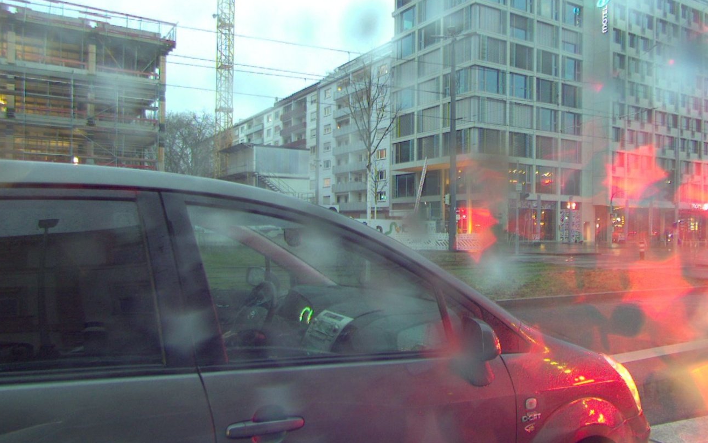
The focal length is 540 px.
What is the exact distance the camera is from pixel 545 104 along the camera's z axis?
62.1m

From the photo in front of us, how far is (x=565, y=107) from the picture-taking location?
63402 mm

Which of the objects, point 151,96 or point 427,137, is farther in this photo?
point 427,137

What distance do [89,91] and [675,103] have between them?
6981 cm

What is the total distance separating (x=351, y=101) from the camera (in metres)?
12.0

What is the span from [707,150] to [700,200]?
7067 mm

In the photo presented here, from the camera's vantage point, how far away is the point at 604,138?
64.4m

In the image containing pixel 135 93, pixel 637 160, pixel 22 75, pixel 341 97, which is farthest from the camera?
pixel 637 160

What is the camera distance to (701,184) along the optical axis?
76907mm

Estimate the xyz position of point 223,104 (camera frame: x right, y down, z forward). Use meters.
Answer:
(-16.00, -13.81, 65.02)

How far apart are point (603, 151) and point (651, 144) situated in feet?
33.3

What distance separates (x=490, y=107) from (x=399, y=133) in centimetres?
1237

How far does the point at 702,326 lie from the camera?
20.1 feet

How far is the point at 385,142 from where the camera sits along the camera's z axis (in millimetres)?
76032

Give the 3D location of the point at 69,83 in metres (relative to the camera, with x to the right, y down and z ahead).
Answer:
(-20.83, -9.70, 38.30)

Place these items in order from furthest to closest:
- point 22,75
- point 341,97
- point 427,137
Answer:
1. point 427,137
2. point 22,75
3. point 341,97

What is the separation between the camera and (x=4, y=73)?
3768 cm

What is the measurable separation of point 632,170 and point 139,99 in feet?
187

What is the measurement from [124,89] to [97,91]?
3268 millimetres

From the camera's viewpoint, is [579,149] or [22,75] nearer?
[22,75]

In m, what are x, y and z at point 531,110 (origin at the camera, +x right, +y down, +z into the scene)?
(19.45, -11.81, 60.38)

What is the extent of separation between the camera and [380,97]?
12.2 m

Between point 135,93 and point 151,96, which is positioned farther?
point 135,93
